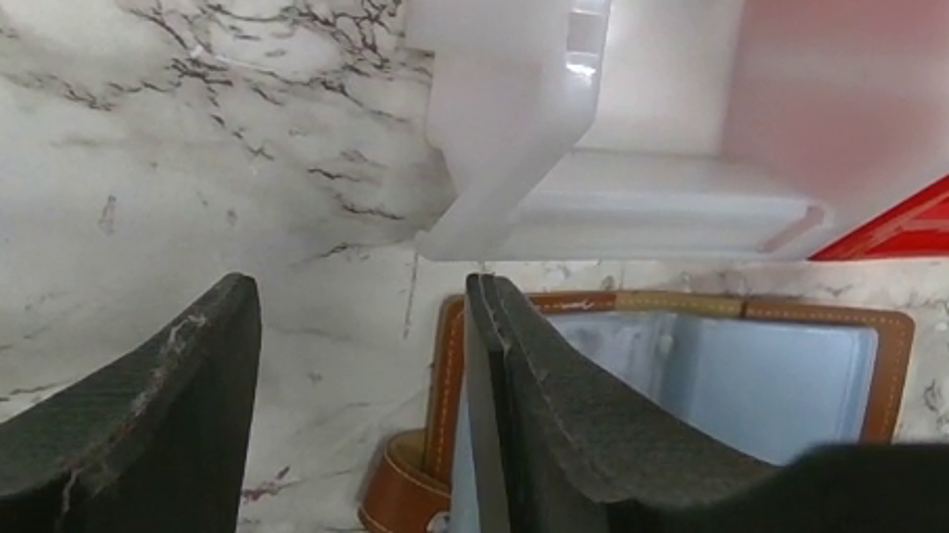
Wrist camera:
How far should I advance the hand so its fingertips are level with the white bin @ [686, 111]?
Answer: Approximately 109mm
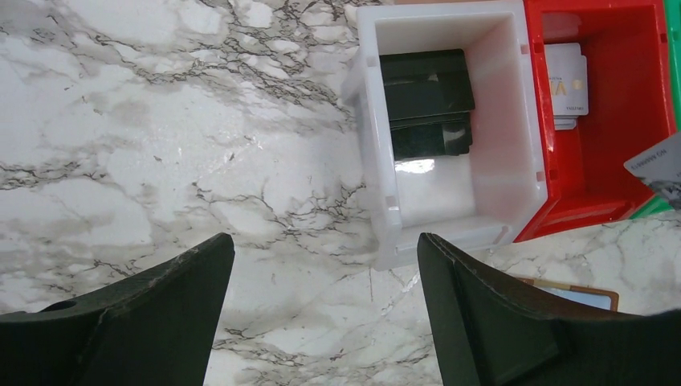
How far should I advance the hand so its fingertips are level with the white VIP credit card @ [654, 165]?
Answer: Approximately 72mm
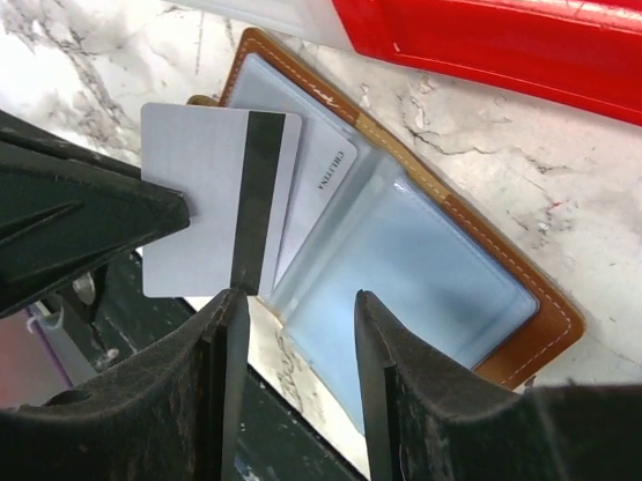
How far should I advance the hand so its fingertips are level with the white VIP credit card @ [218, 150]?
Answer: Approximately 56mm
